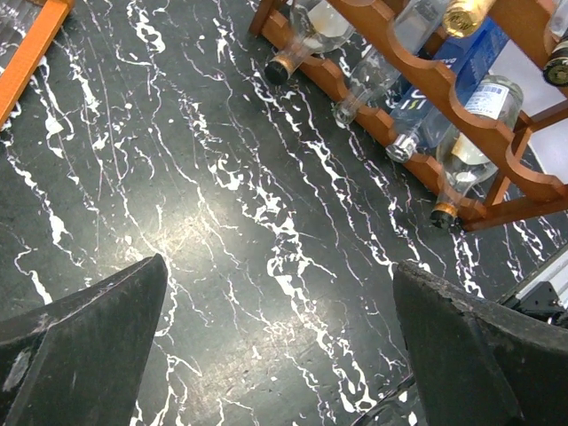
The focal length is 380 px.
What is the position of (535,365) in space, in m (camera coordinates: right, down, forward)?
(0.043, 0.026, 0.064)

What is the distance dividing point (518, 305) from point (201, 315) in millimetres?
458

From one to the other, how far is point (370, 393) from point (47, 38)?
0.536 metres

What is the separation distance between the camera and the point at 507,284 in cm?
58.2

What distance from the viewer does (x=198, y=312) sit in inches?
16.17

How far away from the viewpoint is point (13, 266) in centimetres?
35.9

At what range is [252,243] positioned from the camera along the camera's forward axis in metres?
0.450

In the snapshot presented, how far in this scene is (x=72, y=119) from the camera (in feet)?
1.340

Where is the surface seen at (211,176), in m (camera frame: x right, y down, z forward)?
(-0.085, -0.043, 0.451)

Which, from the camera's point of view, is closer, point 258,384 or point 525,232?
point 258,384

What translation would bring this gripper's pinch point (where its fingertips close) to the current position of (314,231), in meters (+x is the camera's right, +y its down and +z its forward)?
(0.041, 0.004, 0.334)

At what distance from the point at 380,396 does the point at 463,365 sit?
42.6 cm

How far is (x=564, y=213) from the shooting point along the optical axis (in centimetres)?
67.0

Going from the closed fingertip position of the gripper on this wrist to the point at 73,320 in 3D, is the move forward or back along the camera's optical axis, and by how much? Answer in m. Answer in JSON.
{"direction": "back", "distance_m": 0.066}

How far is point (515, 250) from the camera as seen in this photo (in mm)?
604

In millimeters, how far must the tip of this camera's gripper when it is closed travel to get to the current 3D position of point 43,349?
88

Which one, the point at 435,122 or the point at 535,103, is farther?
the point at 535,103

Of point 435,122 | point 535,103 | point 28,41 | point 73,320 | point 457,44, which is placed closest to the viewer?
point 73,320

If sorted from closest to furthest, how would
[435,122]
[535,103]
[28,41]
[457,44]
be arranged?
[28,41] < [435,122] < [457,44] < [535,103]

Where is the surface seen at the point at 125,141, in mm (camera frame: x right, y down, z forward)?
(-176, -79, 424)

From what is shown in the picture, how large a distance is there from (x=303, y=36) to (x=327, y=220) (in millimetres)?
248

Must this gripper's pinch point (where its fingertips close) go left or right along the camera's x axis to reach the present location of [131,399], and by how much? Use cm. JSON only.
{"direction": "left", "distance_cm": 4.4}

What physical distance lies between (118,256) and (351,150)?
0.325m

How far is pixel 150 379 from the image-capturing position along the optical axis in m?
0.380

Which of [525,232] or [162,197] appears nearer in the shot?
[162,197]

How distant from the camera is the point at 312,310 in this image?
458mm

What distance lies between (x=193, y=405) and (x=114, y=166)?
264 millimetres
